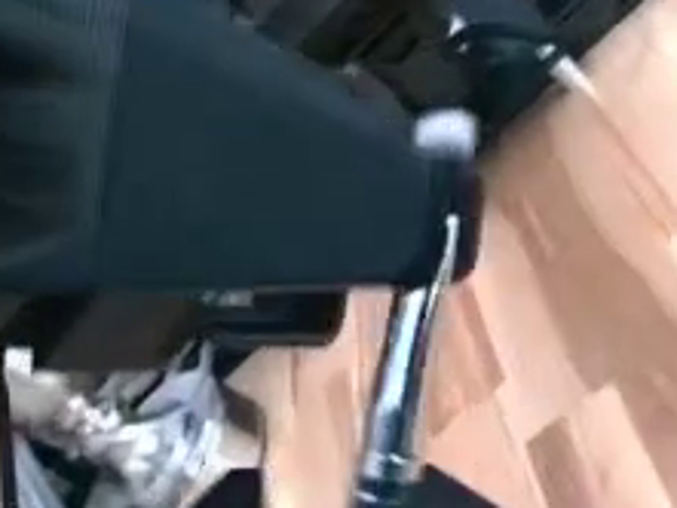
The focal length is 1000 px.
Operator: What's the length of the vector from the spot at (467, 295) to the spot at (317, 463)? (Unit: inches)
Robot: They're about 4.6 in apart.
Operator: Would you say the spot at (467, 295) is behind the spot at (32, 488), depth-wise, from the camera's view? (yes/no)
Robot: No.
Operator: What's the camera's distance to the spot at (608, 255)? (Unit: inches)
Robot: I'd estimate 17.5 in.
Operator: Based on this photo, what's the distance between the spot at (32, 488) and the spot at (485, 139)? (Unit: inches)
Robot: Around 14.4 in, point to point.
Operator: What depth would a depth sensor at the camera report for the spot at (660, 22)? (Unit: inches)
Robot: Roughly 20.6 in from the viewpoint.
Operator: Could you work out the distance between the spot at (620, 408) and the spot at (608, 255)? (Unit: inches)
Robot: The distance is about 3.3 in.
